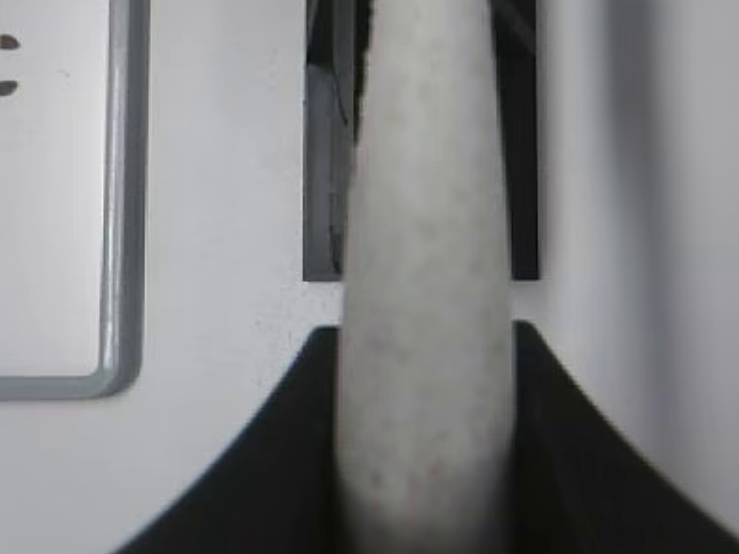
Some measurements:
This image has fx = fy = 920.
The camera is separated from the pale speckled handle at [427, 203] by nine centimetres.
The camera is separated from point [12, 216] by thirty-one centimetres.
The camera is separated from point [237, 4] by thirty-one centimetres.
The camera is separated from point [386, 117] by ten centimetres.
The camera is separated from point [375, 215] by ten centimetres.
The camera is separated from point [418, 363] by nine centimetres.
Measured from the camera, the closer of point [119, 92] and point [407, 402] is point [407, 402].
